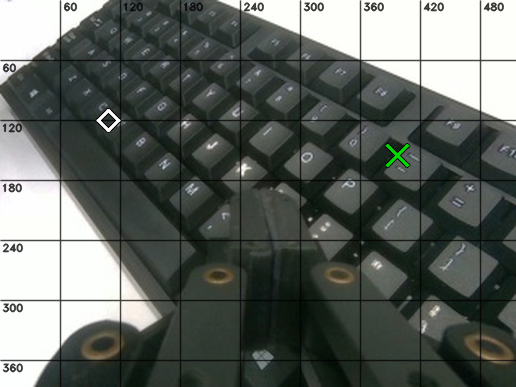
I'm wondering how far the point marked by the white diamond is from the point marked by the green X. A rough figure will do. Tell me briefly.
About 13 cm, straight-line.

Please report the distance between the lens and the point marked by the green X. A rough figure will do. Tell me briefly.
Roughly 13 cm.

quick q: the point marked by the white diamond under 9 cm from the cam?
No

